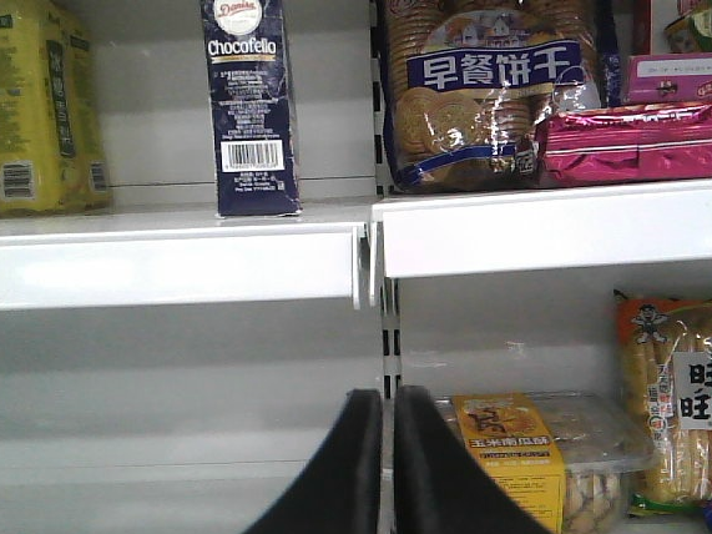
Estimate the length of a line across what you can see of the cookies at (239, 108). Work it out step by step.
Real span ≈ 4.0 cm
Edge pixels: (211, 111), (290, 104)
Apparent span = sqrt((290 - 211)^2 + (111 - 104)^2) = 79 px
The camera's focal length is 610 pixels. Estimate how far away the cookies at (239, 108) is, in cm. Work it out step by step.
Distance = focal length * real span / apparent span = 610 * 4.0 / 79 = 30.9 cm
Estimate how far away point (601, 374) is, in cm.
63.4
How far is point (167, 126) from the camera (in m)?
0.605
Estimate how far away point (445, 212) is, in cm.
25.6
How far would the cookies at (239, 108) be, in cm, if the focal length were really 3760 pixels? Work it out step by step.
Distance = focal length * real span / apparent span = 3760 * 4.0 / 79 = 190.4 cm
